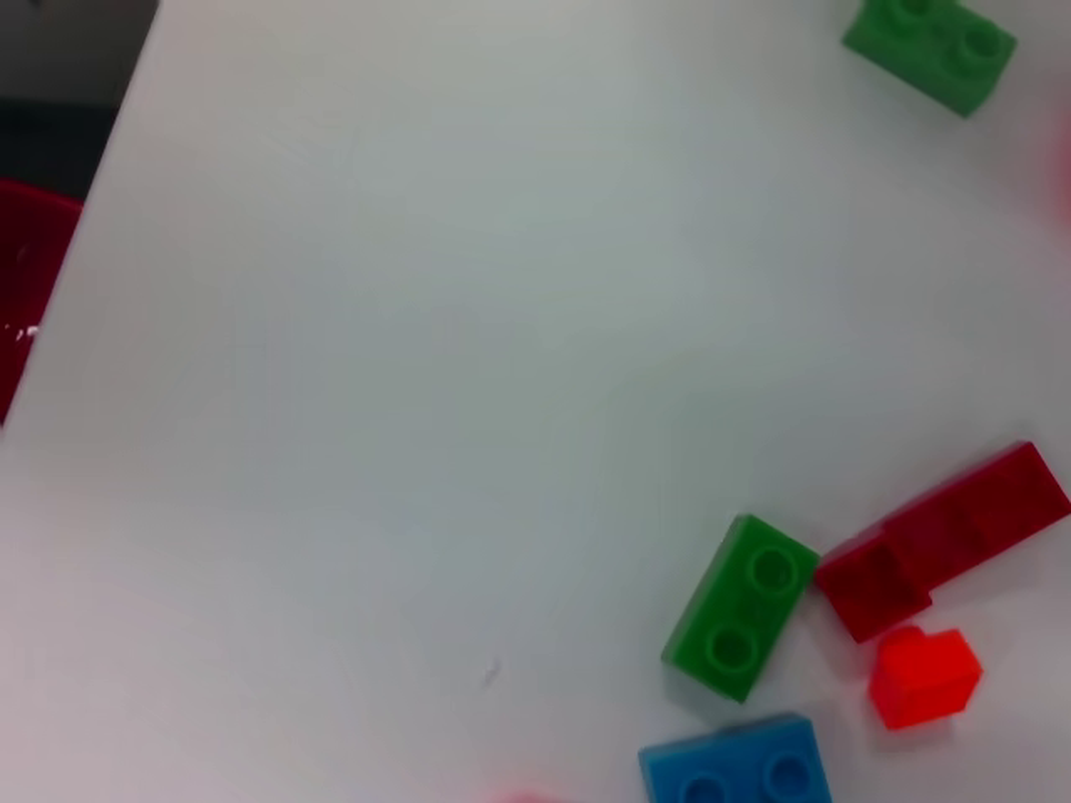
### If this photo were printed on thin paper and held up to a light, would the dark red block at <946, 539> look to the right or left of the blue block at <737, 775> when seen from the back?
left

### Does hugging the left side of the frame give more or less clearance from the small red block at <924, 678> than hugging the right side?
more

### If you edit the photo so the green block at <740, 608> and the small red block at <924, 678> trade places, would the green block at <740, 608> then be on the right or left of the small red block at <924, 678>?
right

### Does the left side of the frame lie nearer to the blue block at <737, 775> than the right side does?
no

### Cropping away the upper part of the picture bit by bit, which of the blue block at <737, 775> or the green block at <740, 608> is the last to remain?
the blue block

